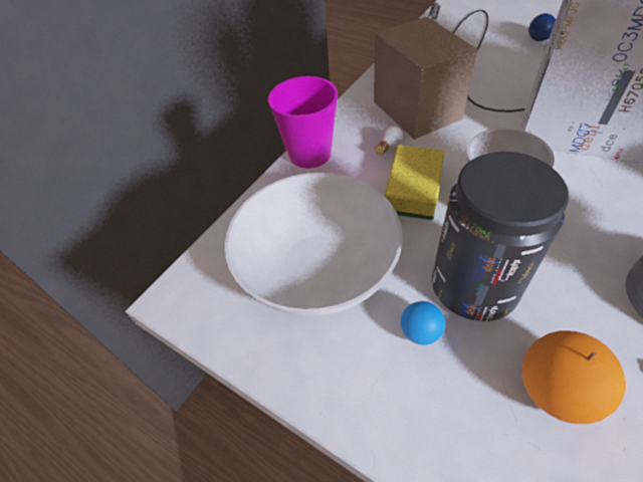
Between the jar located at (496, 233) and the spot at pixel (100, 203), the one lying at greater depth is the spot at pixel (100, 203).
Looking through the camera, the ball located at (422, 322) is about thirty-six centimetres away.
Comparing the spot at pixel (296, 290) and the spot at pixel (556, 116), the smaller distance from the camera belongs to the spot at pixel (296, 290).
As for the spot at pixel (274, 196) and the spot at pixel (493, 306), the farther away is the spot at pixel (274, 196).
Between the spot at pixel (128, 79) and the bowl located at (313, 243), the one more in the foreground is the bowl located at (313, 243).
